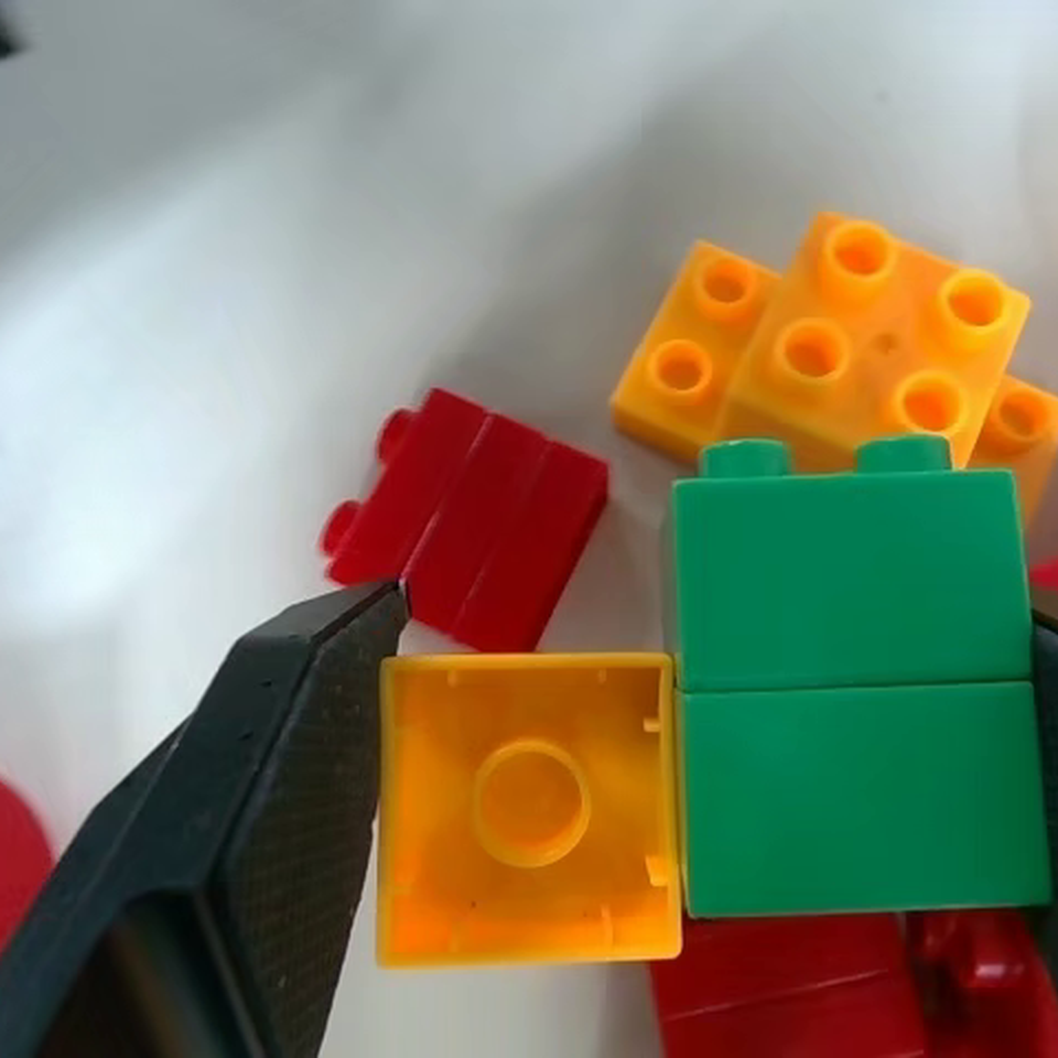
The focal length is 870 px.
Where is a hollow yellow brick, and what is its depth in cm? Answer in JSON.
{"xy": [521, 805], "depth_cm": 8.7}
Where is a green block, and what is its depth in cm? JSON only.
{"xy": [851, 706], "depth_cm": 8.1}
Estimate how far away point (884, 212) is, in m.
0.152
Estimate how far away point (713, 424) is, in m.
0.126
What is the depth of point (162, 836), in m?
0.059
